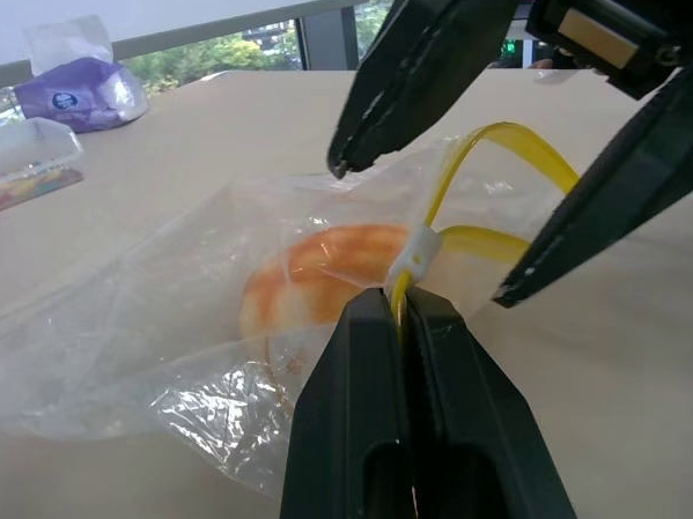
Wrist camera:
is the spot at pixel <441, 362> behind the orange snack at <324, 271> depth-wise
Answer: no
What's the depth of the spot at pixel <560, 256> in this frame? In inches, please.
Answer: 3.3 inches
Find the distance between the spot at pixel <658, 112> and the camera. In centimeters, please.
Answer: 8.1 centimeters
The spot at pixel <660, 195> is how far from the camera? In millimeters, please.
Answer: 79 millimeters
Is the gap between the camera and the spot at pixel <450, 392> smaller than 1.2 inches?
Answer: no
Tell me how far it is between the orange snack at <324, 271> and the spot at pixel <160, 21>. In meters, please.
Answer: 0.789 meters
